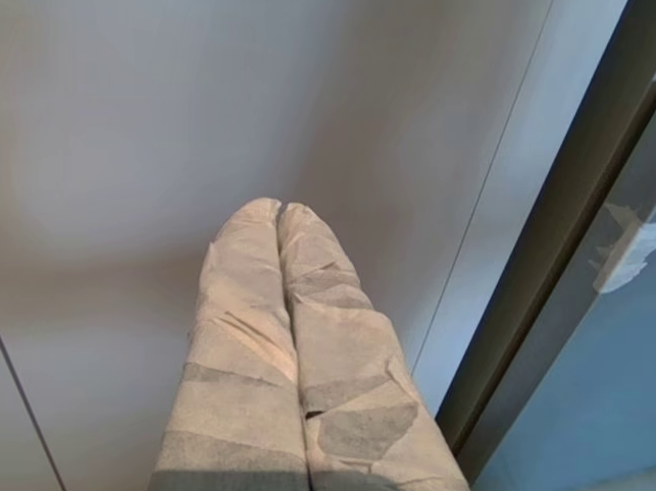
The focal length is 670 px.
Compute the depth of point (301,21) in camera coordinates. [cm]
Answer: Approx. 45.8 cm
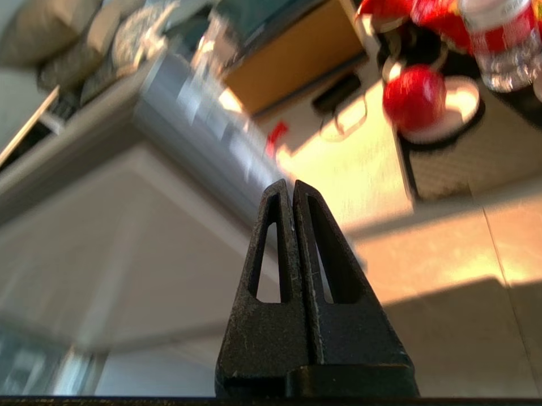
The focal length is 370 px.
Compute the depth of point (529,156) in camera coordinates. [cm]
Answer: Approx. 41.6 cm
